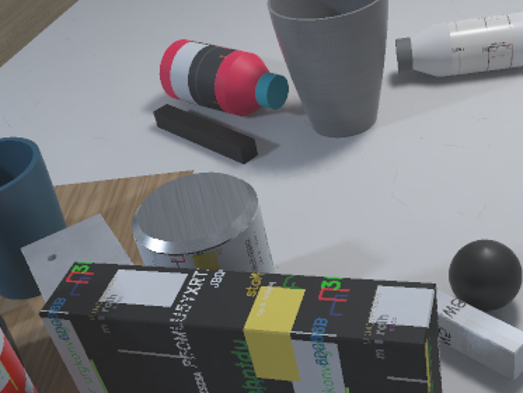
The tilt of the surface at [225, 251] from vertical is 0°.
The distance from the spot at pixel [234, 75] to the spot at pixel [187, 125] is 61 mm.
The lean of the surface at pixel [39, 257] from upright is 90°.
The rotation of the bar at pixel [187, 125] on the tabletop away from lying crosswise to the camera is 46°.
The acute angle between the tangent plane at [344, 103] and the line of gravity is 11°.
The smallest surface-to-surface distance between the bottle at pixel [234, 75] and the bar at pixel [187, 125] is 14 mm.
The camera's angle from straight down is 55°.
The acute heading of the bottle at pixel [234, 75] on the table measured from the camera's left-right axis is 40°.
